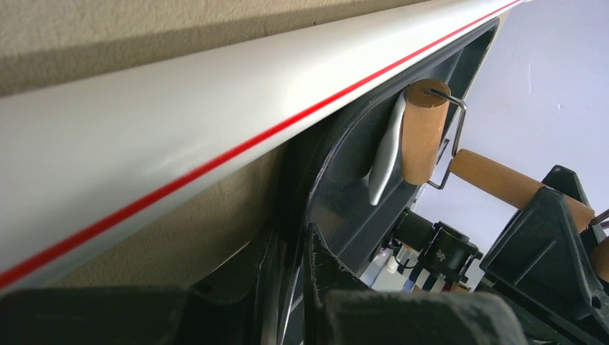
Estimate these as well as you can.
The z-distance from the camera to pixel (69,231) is 4.5 cm.
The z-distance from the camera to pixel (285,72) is 7.2 cm.
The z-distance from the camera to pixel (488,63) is 64.9 cm.
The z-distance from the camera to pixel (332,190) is 19.1 cm.
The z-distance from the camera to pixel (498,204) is 78.2 cm.
